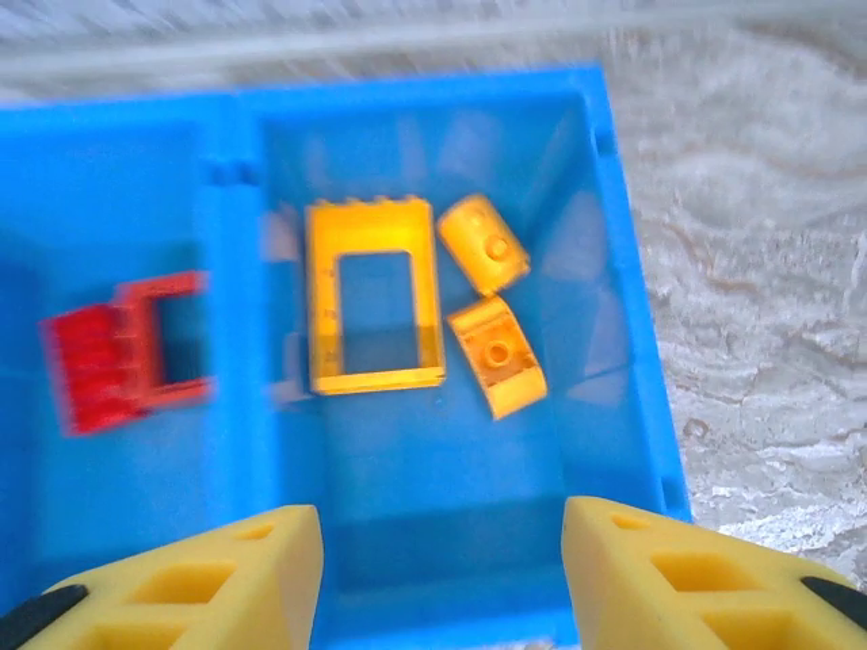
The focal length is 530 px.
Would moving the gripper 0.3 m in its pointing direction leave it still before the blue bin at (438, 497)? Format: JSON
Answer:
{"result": false}
